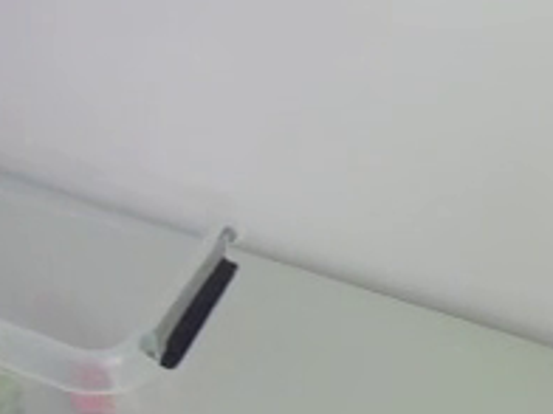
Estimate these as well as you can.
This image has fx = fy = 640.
### Give the depth of the point at [108, 57] relative to the camera. Report lengths in metres. A rough figure will do.
approx. 0.68 m

### Which has the larger distance to the camera, the point at [325, 375] or the point at [156, 32]?
the point at [156, 32]

### Estimate the camera's range to the point at [277, 170]. Report lengths in metres. A rough figure will do.
approx. 0.67 m

